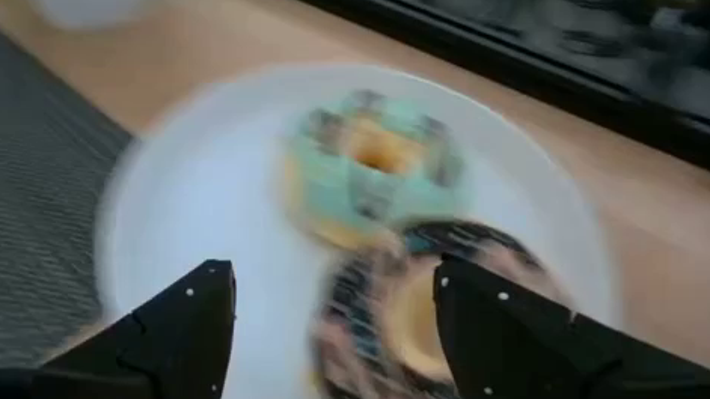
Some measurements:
[request] How far am I from the donut at (373, 163), measured at the fingertips?
1: 4.4 inches
2: 8.6 inches
[reply] 1
[request] How far am I from the white plate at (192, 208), measured at the fingertips?
1: 9.2 inches
2: 4.3 inches
[reply] 2
